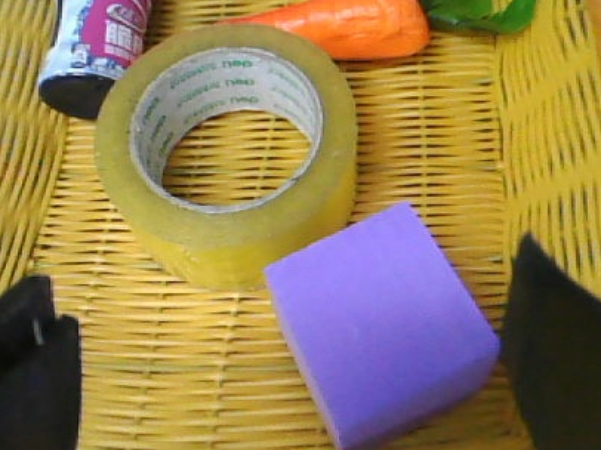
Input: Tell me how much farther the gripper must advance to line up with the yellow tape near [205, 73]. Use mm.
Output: 220 millimeters.
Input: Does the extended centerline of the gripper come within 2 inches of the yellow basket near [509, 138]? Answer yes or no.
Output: No.
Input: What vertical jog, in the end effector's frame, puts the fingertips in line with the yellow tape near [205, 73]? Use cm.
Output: Down 2.5 centimeters.
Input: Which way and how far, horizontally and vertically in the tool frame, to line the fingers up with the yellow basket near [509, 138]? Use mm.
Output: Right 105 millimeters, down 54 millimeters.
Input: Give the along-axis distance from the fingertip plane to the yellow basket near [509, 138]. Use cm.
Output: 21.4 centimeters.
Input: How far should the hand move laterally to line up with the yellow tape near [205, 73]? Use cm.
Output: Left 3.5 centimeters.
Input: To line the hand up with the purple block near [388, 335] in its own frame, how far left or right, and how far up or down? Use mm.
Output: Right 34 millimeters, down 74 millimeters.
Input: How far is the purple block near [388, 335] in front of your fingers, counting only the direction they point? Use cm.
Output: 9.7 centimeters.
